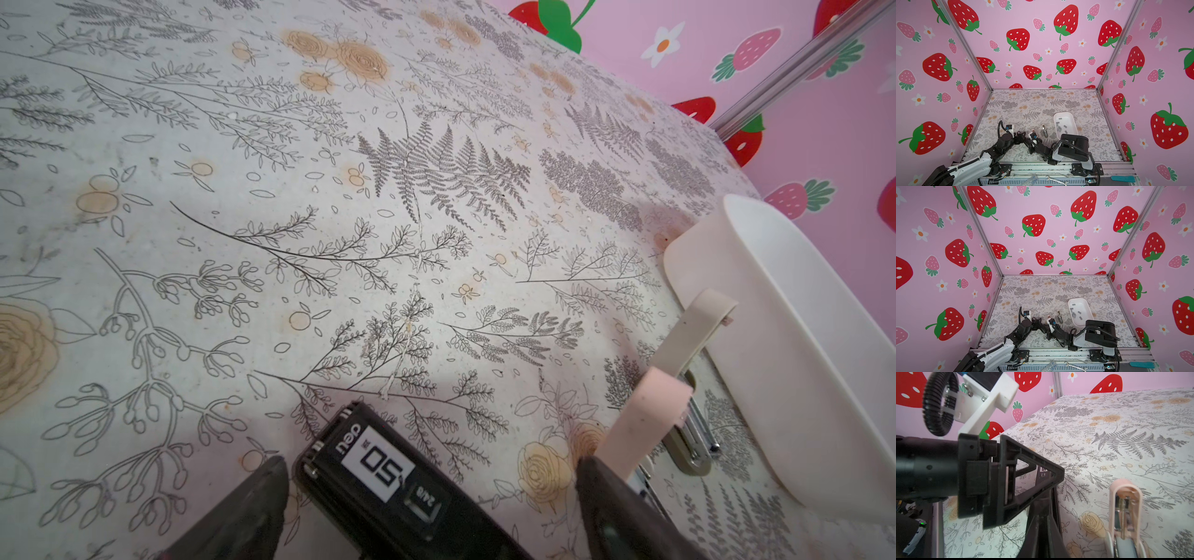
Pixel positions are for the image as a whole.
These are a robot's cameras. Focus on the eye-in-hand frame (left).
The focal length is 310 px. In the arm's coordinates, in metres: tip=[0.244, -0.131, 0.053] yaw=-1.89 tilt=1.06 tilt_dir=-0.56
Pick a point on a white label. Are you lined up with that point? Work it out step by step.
White label: at (383, 474)
Where the gripper would land if it went straight down: (415, 477)
Gap right in the image ≈ -0.011 m
Gap up in the image ≈ 0.001 m
Image right, in the arm's axes = (cos(yaw), sin(yaw)) = (cos(-1.89), sin(-1.89)) = (-0.314, -0.949)
Image up, in the arm's axes = (-sin(yaw), cos(yaw)) = (0.949, -0.314)
Move = gap right × image right + gap up × image up = -0.011 × (-0.314, -0.949) + 0.001 × (0.949, -0.314) = (0.004, 0.010) m
New position = tip + move = (0.244, -0.131) + (0.004, 0.010) = (0.248, -0.121) m
Distance to move = √(0.004² + 0.010²) = 0.011 m
Lined up (within 0.02 m)? 0.011 < 0.02, so yes
